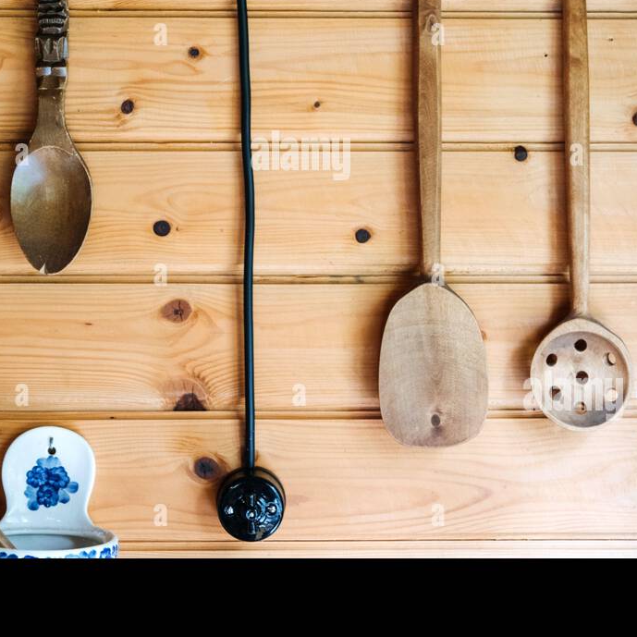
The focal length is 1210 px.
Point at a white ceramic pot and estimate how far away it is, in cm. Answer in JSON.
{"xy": [47, 500], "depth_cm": 85.1}
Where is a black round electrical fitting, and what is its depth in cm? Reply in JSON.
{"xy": [251, 504], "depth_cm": 84.1}
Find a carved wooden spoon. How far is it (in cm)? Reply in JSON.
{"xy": [51, 141], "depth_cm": 84.2}
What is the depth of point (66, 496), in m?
0.85
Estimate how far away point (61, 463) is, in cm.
85.3
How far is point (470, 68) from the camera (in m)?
0.86
